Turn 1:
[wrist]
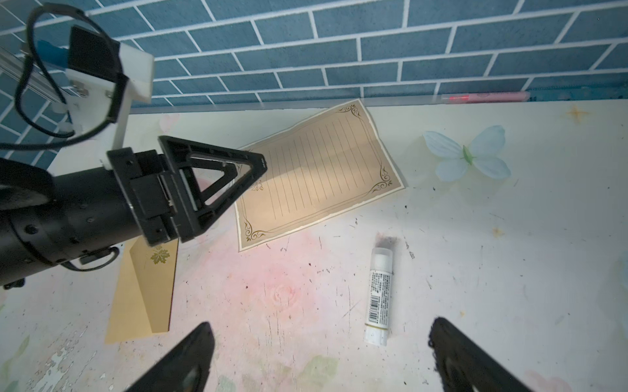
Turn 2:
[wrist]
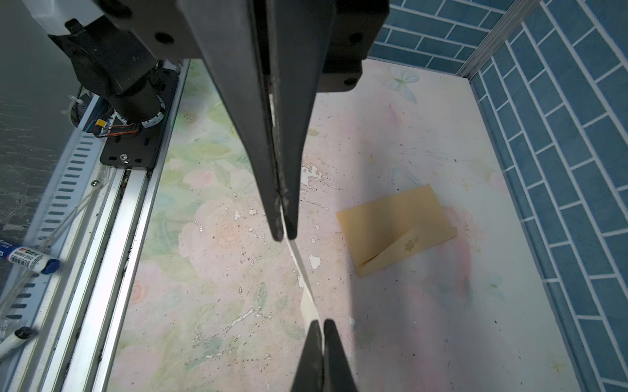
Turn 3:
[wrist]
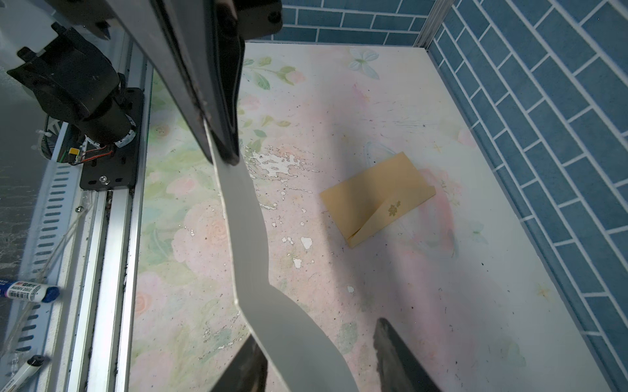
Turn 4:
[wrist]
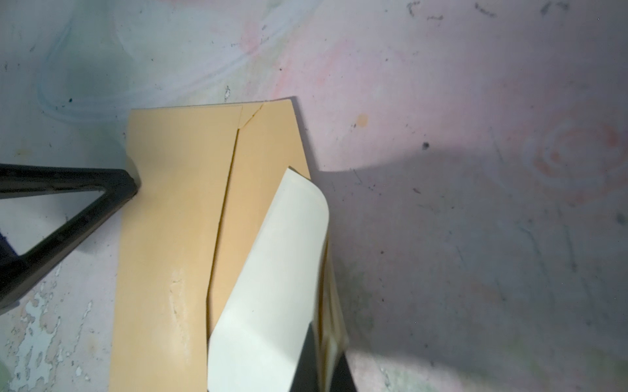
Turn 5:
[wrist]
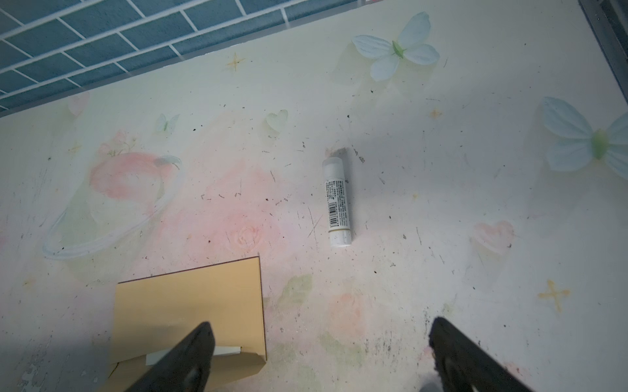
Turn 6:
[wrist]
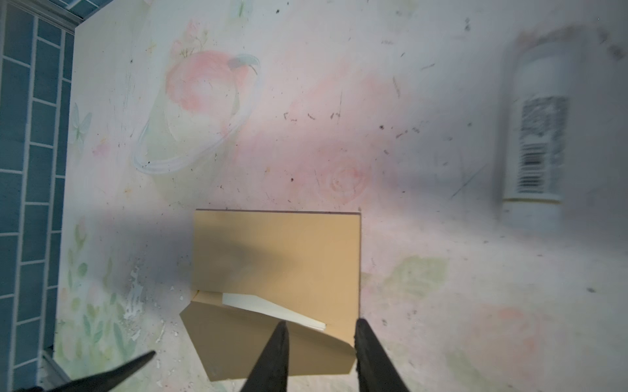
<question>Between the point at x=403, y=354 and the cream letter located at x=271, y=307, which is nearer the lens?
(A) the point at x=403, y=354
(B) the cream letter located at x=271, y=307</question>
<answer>A</answer>
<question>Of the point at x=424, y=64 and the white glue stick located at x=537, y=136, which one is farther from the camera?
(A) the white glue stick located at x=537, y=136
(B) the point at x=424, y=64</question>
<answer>B</answer>
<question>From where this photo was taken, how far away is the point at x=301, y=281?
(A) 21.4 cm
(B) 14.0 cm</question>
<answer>A</answer>
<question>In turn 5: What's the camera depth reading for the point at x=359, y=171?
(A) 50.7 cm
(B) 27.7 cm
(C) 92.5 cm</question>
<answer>B</answer>
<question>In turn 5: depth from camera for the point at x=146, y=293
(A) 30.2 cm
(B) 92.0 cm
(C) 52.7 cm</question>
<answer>A</answer>
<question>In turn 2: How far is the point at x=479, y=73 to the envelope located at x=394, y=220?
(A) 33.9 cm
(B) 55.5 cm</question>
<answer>B</answer>
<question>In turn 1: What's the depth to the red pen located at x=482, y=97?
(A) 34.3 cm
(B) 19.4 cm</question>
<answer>A</answer>
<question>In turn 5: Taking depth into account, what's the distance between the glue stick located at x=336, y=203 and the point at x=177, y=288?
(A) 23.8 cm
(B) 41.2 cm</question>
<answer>A</answer>
